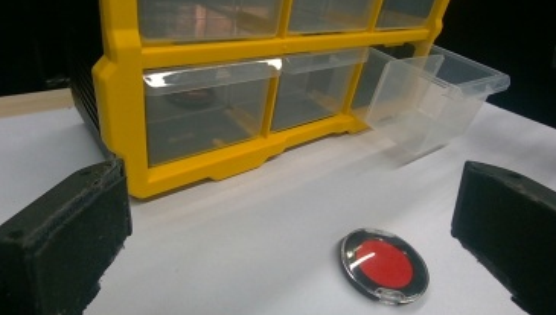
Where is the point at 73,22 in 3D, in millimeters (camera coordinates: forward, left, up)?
(231, 150, 99)

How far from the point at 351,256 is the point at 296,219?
0.053 metres

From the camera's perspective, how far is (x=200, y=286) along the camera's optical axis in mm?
212

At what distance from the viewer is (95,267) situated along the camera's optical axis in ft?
0.232

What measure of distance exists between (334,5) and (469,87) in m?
0.146

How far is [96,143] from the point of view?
1.006ft

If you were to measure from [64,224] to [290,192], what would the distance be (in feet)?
0.814

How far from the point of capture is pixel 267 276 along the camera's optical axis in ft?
0.749

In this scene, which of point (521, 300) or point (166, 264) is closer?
point (521, 300)

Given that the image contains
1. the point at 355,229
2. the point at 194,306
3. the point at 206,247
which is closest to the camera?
the point at 194,306

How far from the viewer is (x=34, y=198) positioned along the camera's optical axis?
24.4 cm

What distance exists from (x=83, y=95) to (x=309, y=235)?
21.2cm

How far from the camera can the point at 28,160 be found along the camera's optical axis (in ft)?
0.904

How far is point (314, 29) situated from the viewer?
0.955 feet

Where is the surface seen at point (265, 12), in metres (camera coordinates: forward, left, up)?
(0.246, 0.009, 0.109)

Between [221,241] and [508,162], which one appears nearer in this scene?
[221,241]

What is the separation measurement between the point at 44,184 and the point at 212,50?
175 millimetres

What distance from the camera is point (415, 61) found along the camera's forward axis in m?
0.376

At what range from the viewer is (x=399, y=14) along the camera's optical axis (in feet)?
1.192

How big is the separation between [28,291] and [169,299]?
0.164 metres

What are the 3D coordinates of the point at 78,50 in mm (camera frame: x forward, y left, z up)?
(241, 151, 81)

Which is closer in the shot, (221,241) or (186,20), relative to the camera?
(186,20)

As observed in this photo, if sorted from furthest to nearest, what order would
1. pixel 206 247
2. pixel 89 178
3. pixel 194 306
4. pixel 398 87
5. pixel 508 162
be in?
pixel 508 162
pixel 398 87
pixel 206 247
pixel 194 306
pixel 89 178
